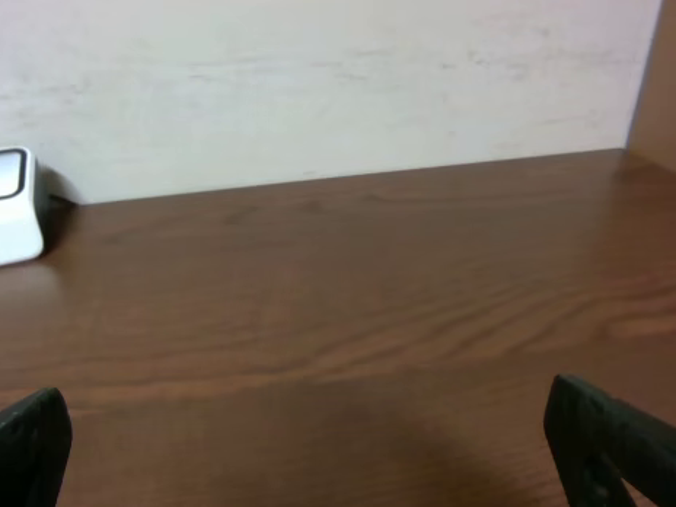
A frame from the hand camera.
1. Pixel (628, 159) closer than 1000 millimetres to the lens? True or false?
true
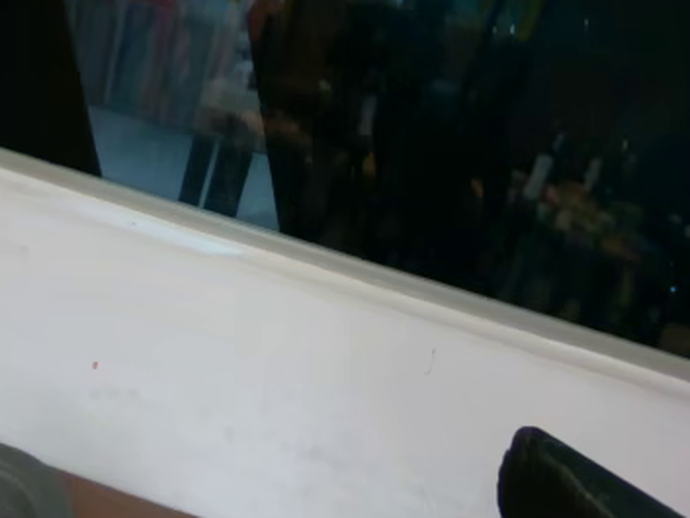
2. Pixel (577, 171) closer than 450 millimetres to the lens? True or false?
false
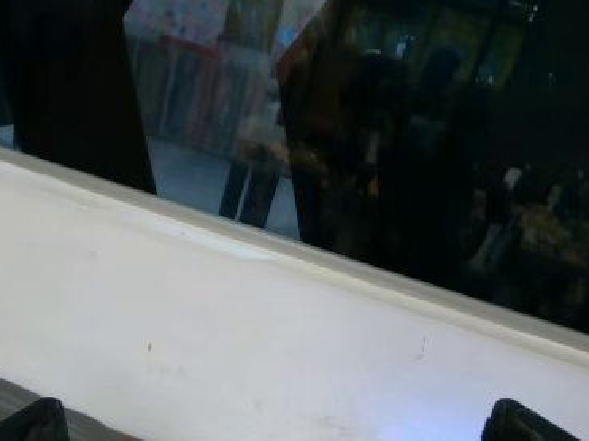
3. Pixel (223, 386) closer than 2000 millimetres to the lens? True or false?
true
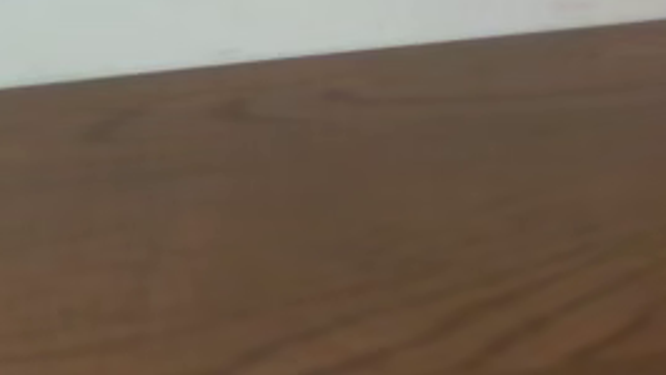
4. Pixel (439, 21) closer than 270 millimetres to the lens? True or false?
false
